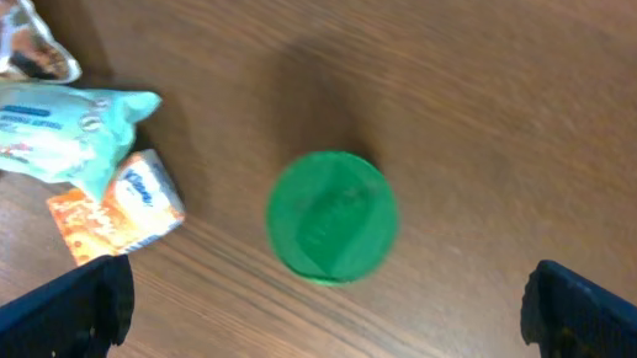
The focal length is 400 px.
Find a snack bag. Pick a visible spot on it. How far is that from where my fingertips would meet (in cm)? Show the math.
Where the fingertips would meet: pixel (320, 282), depth ≈ 9.5 cm
Snack bag: pixel (110, 228), depth ≈ 26.3 cm
Forward = object depth − fingertip depth = 26.3 − 9.5 = 16.8 cm
Right of the fingertips ≈ -13.9 cm
Down from the fingertips ≈ 2.7 cm
Total distance = √(forward² + right² + down²) = √(16.8² + (-13.9)² + 2.7²) = 22.0 cm
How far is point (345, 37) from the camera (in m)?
0.284
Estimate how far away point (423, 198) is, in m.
0.275
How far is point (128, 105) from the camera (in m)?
0.271
